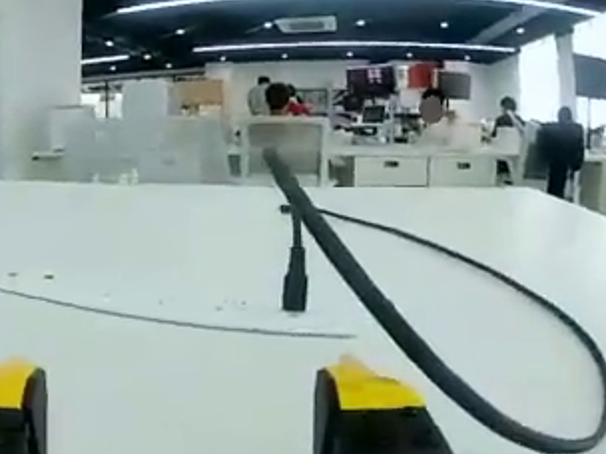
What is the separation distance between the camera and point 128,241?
43.7 centimetres

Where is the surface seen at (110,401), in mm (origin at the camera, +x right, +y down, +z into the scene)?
(-85, 87, 174)

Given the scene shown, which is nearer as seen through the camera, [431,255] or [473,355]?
[473,355]

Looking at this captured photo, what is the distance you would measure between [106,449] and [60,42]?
342.8cm

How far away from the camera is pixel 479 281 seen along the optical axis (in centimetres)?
34.8

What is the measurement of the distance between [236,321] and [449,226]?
367mm

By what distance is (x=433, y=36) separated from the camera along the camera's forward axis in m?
5.421

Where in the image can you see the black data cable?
(471, 349)

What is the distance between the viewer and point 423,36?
5.400 meters

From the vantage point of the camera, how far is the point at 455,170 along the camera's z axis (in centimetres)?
215.9

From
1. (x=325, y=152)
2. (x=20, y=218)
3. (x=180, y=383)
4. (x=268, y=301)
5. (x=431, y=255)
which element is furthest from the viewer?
(x=325, y=152)

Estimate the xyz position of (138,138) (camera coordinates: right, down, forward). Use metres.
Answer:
(-0.431, -0.233, 1.033)

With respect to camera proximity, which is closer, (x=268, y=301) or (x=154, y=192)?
(x=268, y=301)

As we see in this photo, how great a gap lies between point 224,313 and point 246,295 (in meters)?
0.037

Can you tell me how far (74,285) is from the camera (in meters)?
0.301

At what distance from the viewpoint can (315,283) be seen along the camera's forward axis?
347 millimetres

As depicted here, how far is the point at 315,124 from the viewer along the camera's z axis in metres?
2.064

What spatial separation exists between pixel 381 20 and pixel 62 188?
18.010 ft
